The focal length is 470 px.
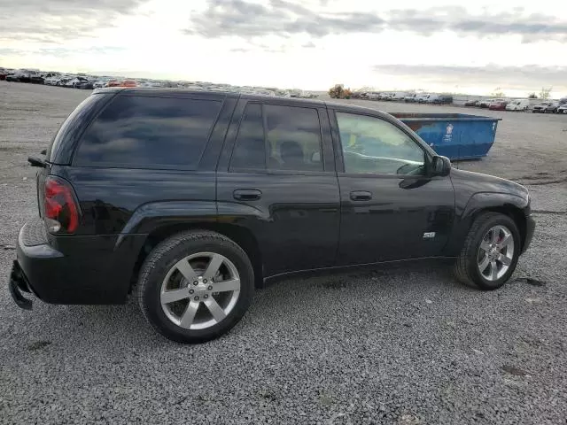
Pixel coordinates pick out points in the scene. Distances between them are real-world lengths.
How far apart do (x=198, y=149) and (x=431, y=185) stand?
6.72 ft

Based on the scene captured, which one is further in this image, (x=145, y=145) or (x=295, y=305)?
(x=295, y=305)

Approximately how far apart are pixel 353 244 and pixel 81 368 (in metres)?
2.16

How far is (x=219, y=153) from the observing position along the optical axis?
3363 millimetres

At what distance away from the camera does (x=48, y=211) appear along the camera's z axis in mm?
3029

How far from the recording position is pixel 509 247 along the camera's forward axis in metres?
4.57

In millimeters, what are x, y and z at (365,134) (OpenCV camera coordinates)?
(723, -692, 4148)

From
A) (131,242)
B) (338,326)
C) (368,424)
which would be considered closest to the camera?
(368,424)

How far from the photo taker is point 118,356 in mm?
3199

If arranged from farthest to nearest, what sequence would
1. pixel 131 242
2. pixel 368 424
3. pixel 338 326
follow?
pixel 338 326 > pixel 131 242 > pixel 368 424

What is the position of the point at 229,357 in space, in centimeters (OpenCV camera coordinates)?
(-37, 100, 324)

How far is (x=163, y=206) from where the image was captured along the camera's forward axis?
312 centimetres

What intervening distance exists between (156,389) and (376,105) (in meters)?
48.3

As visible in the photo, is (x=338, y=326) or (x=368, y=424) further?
(x=338, y=326)

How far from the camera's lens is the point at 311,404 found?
2.77 meters

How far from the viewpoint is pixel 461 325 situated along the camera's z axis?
12.5 feet

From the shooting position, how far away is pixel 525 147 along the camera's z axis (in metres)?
17.5

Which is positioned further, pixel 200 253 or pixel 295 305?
pixel 295 305

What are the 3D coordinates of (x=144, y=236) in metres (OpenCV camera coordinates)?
(-0.92, 0.16, 3.11)

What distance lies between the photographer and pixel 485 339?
3580mm

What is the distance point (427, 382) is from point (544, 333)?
4.44 ft

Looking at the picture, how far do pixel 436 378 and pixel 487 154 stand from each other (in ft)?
44.0

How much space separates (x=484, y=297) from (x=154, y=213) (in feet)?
10.2
